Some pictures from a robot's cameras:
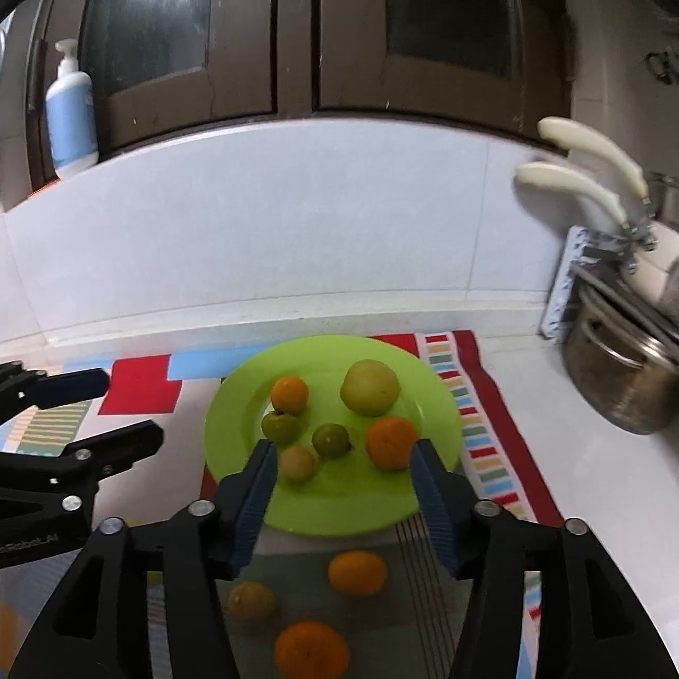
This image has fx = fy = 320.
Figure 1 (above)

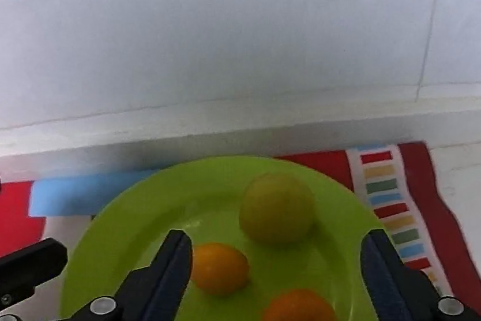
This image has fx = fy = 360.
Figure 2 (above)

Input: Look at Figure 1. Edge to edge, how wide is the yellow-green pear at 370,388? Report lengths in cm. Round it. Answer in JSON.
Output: {"value_cm": 5}
